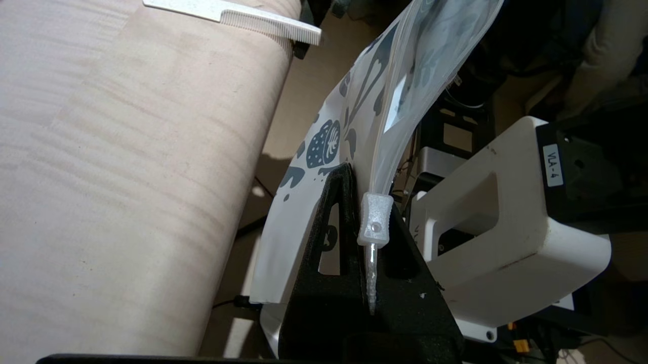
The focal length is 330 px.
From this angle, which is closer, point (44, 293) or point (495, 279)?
point (44, 293)

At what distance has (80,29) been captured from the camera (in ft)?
0.83

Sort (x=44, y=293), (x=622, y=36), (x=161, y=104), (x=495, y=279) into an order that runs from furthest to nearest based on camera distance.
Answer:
(x=622, y=36) > (x=495, y=279) > (x=161, y=104) > (x=44, y=293)

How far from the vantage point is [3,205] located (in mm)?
188

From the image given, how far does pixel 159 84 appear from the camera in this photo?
9.90 inches

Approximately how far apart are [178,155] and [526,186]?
0.916 feet

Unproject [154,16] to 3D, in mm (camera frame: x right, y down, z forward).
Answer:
(-146, -147, 277)

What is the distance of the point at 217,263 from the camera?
22.6cm

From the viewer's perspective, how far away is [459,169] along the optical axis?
0.40 m

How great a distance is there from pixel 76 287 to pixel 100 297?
1.4 centimetres

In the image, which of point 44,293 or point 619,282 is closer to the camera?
point 44,293

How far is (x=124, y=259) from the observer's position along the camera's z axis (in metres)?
0.20

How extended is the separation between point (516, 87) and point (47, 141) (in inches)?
77.49

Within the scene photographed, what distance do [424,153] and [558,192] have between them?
30.3 centimetres

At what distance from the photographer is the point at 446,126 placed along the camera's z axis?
60.3 centimetres

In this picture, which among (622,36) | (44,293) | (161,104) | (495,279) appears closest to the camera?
(44,293)

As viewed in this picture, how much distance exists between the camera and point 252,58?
0.963ft

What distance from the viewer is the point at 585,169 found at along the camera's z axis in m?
0.26

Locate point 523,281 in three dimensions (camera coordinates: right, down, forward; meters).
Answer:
(0.177, 0.083, 0.293)

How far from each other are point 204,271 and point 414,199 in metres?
0.37

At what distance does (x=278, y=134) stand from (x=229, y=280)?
0.53 metres

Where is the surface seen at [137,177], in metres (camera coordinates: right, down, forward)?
(-0.125, -0.007, 0.217)
